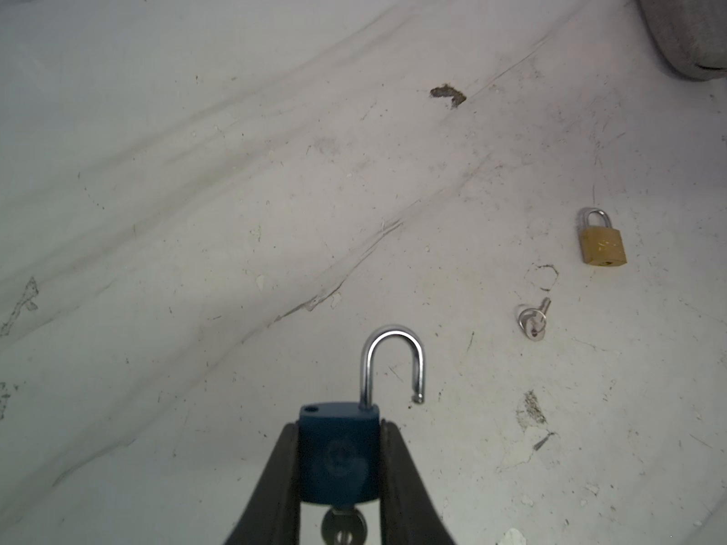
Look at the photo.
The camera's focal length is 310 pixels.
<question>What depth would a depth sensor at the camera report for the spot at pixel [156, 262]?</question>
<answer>Around 21.6cm.</answer>
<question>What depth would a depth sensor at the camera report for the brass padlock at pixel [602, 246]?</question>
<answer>Around 23.1cm.</answer>
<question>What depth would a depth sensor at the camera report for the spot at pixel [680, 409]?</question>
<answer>Around 20.9cm.</answer>
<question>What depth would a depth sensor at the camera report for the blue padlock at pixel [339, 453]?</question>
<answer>Around 9.0cm.</answer>
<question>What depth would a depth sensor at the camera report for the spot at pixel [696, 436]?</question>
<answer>Around 20.4cm.</answer>
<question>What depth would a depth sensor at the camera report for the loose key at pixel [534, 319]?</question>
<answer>Around 22.0cm.</answer>
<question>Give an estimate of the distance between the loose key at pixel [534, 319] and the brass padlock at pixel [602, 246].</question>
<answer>Around 7.2cm.</answer>
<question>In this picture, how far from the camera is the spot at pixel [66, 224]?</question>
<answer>Around 22.1cm.</answer>
